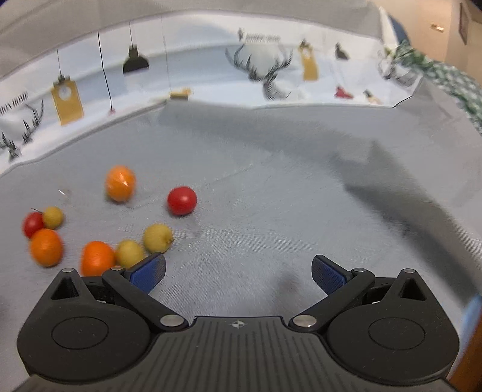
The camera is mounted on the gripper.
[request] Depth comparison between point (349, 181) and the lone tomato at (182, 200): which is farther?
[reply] It's point (349, 181).
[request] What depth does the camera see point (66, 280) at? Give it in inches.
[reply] The camera is 2.7 inches from point (66, 280).
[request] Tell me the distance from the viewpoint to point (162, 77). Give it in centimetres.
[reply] Somewhere near 41.1 centimetres.
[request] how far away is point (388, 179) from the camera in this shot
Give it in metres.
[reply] Close to 0.227 metres.
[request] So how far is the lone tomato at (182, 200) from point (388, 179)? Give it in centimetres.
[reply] I get 23.6 centimetres.
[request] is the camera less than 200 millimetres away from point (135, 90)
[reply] No
